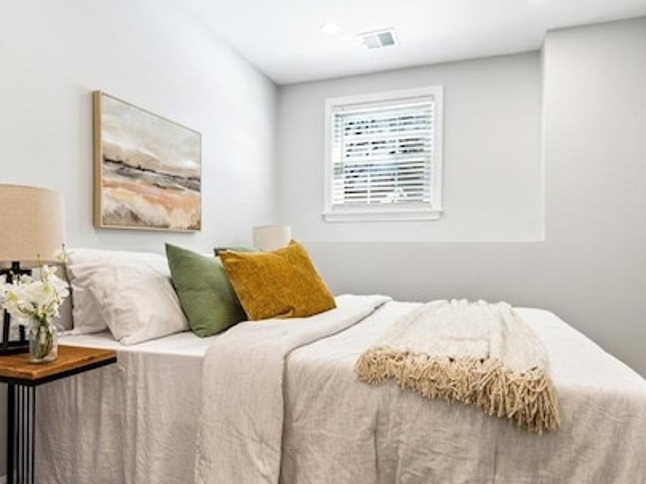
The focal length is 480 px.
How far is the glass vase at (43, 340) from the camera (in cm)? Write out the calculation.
Edges: (43, 323), (43, 362)
Real span ≈ 12.3 cm
Span in pixels = 362 - 323 = 39 px
Distance from the camera = focal length · real span / span in pixels = 480 · 12.3 / 39 = 151.4 cm
